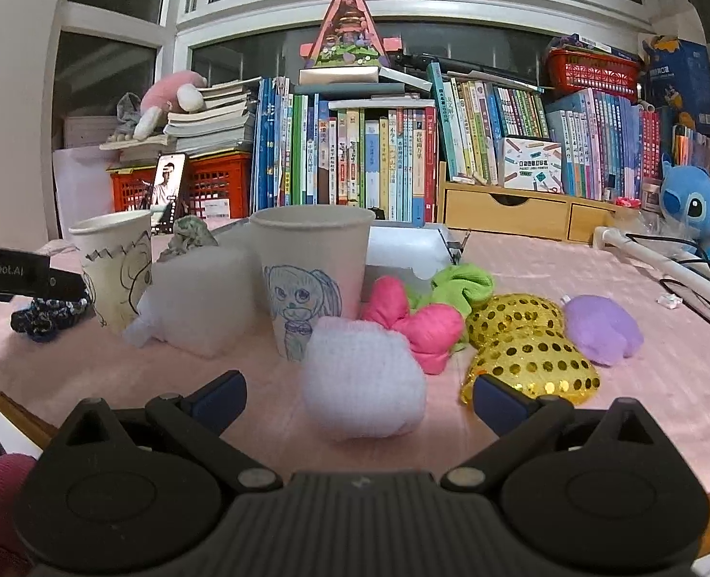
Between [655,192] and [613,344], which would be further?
[655,192]

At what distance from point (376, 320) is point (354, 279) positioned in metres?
0.028

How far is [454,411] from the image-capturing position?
0.577 feet

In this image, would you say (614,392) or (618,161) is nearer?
(614,392)

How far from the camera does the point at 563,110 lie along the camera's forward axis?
0.535 m

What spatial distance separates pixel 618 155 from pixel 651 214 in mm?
220

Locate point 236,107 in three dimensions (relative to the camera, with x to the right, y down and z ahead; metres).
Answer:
(-0.229, -0.347, 0.601)

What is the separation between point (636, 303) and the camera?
0.998 ft

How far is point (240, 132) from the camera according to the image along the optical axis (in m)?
0.613

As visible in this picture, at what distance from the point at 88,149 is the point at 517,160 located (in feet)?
2.990

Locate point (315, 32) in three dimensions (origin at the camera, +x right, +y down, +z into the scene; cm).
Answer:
(-10.9, -68.1, 77.4)

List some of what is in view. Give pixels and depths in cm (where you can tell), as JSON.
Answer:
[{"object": "pink soft toy", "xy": [415, 324], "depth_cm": 19.8}, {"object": "lit phone", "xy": [167, 189], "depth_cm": 61.5}, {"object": "blue plush", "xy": [699, 208]}, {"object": "white foam block", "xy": [199, 300], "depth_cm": 20.4}, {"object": "white knitted ball", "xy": [362, 381], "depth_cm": 14.7}]

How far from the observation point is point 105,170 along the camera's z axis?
0.671 meters

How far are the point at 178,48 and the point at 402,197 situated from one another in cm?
82.0

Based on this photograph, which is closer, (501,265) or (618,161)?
(501,265)

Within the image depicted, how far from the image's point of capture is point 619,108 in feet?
1.683

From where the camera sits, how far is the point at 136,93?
0.735 m

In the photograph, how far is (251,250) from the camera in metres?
0.248
